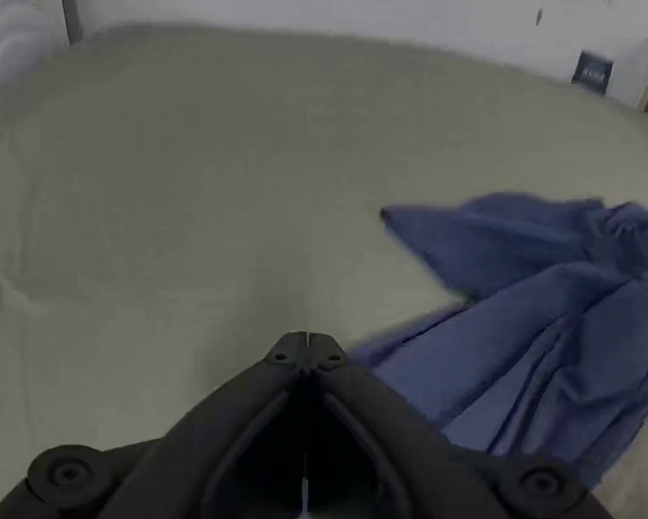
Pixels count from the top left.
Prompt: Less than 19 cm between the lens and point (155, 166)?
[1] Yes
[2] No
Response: 2

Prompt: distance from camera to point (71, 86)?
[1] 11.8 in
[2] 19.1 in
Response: 2

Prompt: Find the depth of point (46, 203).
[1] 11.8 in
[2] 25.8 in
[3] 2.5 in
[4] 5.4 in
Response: 1

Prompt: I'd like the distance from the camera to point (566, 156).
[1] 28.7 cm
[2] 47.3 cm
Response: 2

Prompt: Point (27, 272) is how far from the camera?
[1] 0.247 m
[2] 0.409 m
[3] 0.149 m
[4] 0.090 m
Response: 1

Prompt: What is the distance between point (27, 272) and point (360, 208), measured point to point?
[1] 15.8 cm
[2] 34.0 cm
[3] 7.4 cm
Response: 2

